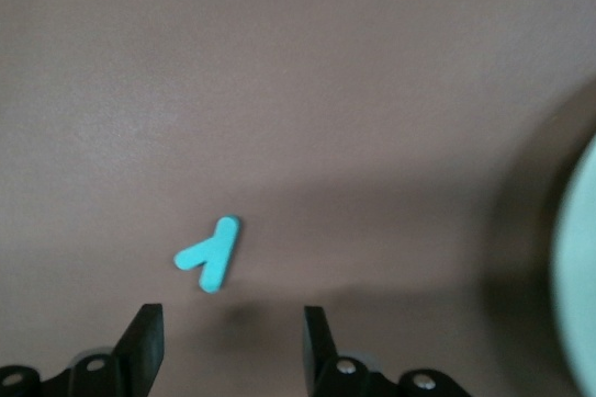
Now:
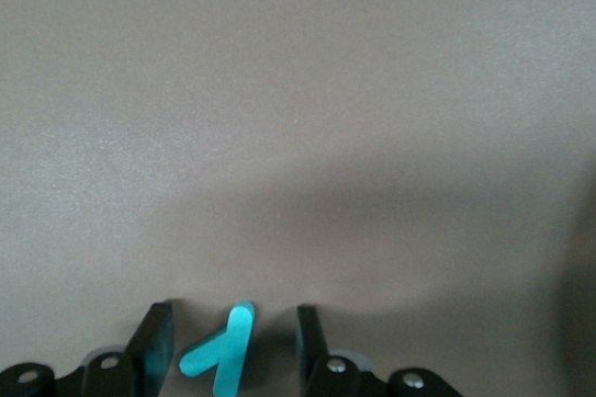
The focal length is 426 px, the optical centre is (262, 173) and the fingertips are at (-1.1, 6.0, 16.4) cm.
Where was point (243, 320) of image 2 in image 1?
[228, 228]
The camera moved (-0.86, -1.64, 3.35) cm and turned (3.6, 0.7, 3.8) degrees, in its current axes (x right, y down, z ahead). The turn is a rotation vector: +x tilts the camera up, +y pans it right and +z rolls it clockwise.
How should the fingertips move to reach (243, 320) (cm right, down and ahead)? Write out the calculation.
Same point in image 1: (228, 228)
Lens distortion: small
Without the rotation = (228, 228) rotated by (-3.6, -0.7, -3.8) degrees = (227, 258)
Shift in y = 258 - 320 = -62 px
Pixels from centre = 258 - 173 = 85 px
Depth = (focal length × move down - pixels from centre × move ahead) / shift = (426 × (-1.64) - 85 × 3.35) / (-62) = (-698.64 - 284.75) / (-62) = -983.39 / (-62) = 15.9 cm
Right of the camera = (x - centre x) × depth / focal length = (243 - 262) × 15.9 / 426 = -0.7 cm
Down from the camera = (y - centre y) × depth / focal length = (320 - 173) × 15.9 / 426 = 5.5 cm
From the fingertips = (right, down, depth) - fingertips = (-0.7, 5.5, 15.9) - (-1.1, 6.0, 16.4) = (0.4, -0.5, -0.5) cm
Between the fingers? yes
